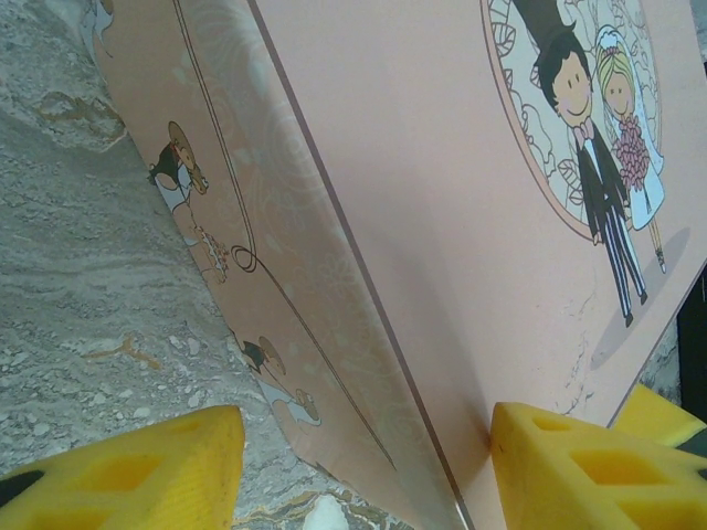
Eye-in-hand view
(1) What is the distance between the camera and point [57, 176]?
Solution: Approximately 4.8 inches.
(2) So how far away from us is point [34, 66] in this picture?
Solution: Approximately 4.7 inches.
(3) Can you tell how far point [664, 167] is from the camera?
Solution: Approximately 6.6 inches.
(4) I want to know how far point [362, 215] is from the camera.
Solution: Approximately 3.0 inches.
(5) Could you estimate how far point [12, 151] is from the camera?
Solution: Approximately 4.5 inches.
